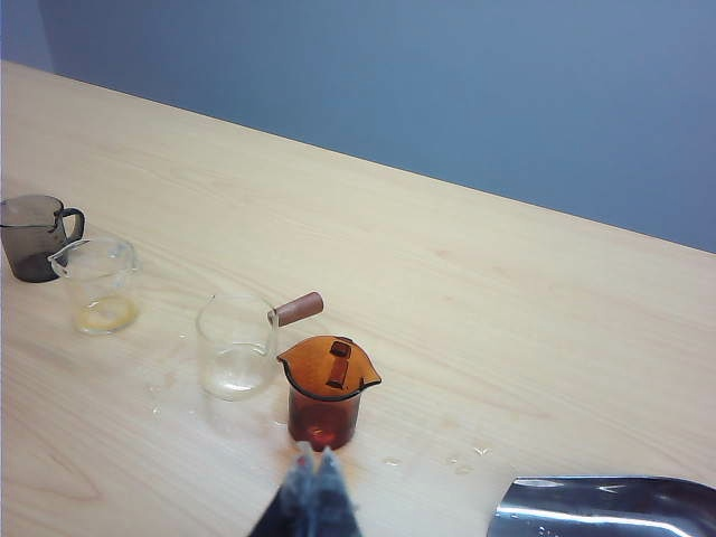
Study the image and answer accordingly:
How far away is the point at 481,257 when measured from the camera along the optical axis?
590 mm

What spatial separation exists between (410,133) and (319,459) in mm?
684

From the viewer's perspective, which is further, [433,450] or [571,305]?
[571,305]

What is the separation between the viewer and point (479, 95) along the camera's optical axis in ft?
2.19

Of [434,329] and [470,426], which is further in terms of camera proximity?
[434,329]

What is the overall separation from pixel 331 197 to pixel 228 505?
1.390ft

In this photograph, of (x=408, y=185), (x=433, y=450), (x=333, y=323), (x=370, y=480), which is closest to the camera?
(x=370, y=480)

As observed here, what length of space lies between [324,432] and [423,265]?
26.0 centimetres

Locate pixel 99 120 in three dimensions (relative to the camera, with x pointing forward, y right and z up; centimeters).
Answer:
(77.9, -40.4, 22.3)

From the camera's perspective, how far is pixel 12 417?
1.153 feet

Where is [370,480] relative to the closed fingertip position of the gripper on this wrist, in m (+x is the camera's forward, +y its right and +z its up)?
(0.250, 0.013, -0.107)

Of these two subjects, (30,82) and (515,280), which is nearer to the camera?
(515,280)

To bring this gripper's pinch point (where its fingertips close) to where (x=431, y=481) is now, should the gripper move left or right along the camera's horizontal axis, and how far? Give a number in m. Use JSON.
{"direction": "right", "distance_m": 0.055}

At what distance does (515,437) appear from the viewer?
0.39 metres

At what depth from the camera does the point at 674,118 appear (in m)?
0.60

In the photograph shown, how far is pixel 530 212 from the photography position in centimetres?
70.2

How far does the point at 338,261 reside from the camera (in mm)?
551

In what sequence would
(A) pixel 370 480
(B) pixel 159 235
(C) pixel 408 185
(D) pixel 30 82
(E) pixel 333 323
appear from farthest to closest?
(D) pixel 30 82 → (C) pixel 408 185 → (B) pixel 159 235 → (E) pixel 333 323 → (A) pixel 370 480

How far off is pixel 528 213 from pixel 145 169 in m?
0.51

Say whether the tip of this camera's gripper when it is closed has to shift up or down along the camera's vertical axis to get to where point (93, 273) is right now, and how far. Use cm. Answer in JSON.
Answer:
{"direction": "up", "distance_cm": 3.1}

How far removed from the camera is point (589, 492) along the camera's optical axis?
0.33m

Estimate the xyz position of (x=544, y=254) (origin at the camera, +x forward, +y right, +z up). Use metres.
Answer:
(0.613, 0.216, 0.015)

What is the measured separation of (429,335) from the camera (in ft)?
1.55

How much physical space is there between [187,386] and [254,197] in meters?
0.31

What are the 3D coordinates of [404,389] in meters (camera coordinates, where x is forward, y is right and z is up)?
(0.415, 0.033, -0.100)

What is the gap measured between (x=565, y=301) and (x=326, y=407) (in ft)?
1.06

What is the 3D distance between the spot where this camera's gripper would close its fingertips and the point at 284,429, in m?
0.29
